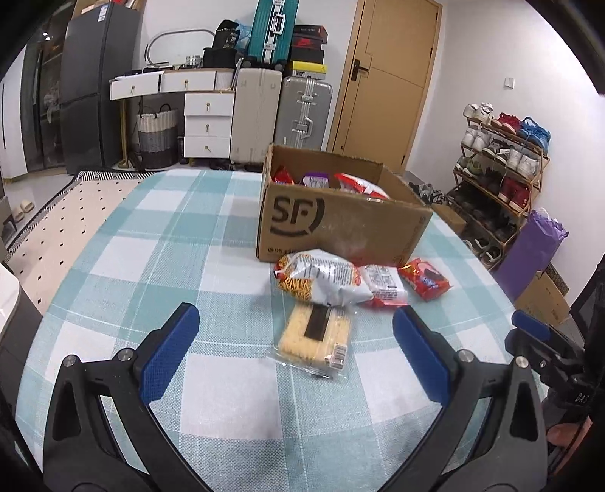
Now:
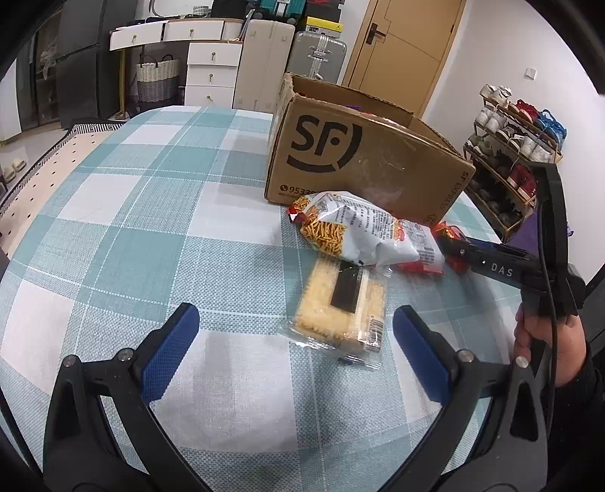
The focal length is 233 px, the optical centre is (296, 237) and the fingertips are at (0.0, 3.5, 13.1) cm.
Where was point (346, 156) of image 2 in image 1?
[315, 223]
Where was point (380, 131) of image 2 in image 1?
[340, 200]
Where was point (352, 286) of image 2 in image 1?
[322, 322]
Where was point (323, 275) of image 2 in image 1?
[299, 315]
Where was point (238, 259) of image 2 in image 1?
[238, 307]
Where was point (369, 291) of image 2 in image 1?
[336, 325]
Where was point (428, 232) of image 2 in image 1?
[394, 271]
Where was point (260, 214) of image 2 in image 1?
[254, 271]
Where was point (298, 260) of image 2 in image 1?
[283, 305]
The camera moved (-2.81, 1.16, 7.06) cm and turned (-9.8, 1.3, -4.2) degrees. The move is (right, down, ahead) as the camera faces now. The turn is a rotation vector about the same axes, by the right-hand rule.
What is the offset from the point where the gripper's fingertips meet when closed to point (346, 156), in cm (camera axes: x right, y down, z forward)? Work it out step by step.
Same point in image 1: (315, 223)
Lens distortion: too large to triangulate
Depth by eye: about 20.7 cm
Right of the camera: about 4.6 cm
Down from the camera: about -7.6 cm
From the fingertips = (right, down, depth) - fingertips = (4.6, -7.6, 20.7) - (0.0, 3.5, 13.1) = (4.6, -11.1, 7.6) cm
Is that point where the fingertips would close? no
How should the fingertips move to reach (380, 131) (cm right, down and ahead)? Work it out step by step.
Same point in image 1: (340, 200)
Lens distortion: too large to triangulate
Depth by eye: about 18.5 cm
Right of the camera: about 7.6 cm
Down from the camera: about -9.6 cm
From the fingertips = (right, down, depth) - fingertips = (7.6, -9.6, 18.5) - (0.0, 3.5, 13.1) = (7.6, -13.1, 5.4) cm
Is that point where the fingertips would close? no
